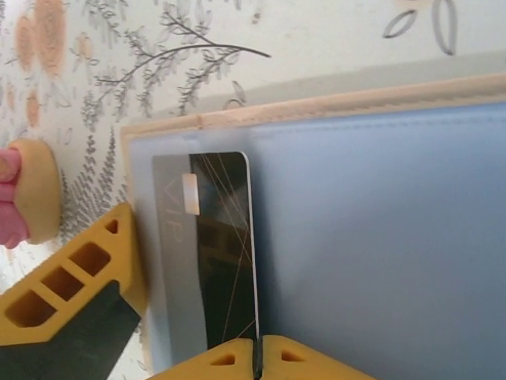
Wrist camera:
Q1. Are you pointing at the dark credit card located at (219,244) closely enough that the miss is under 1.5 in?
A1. Yes.

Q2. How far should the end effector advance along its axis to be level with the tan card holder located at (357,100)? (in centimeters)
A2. 2.2 cm ahead.

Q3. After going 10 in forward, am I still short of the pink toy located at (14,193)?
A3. No.

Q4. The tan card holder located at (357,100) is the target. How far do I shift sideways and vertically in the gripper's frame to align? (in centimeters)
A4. Go 2.2 cm to the right and 5.5 cm up.

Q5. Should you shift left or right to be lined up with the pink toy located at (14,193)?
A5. Should be left.

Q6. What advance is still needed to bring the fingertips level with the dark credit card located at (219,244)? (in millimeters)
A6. 27 mm forward.

